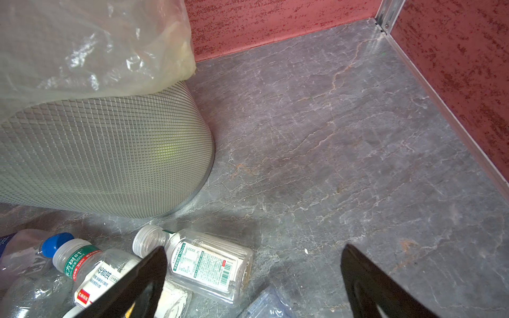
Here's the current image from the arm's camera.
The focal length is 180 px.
Toward the red label at [83, 295], the crinkled translucent bag at [80, 49] must move in the image in this vertical direction: down.
the green-white label at [87, 251] is the destination; in depth from the camera, the crinkled translucent bag at [80, 49] goes farther
the depth move for the crinkled translucent bag at [80, 49] to reach the red label at [83, 295], relative to the camera, is farther
The vertical direction in the picture that takes the green-white label at [87, 251] to the crinkled translucent bag at [80, 49] is up.
For it to be horizontally centred in the picture, the green-white label at [87, 251] would have to travel to the right.
